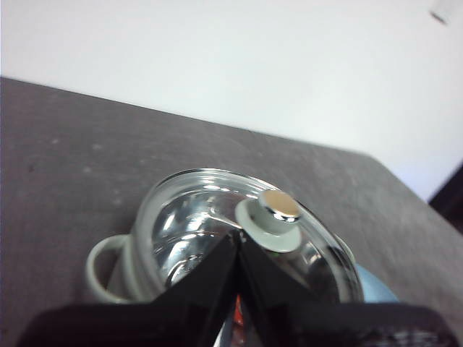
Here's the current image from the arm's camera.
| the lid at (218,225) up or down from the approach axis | down |
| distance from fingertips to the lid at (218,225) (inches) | 11 |
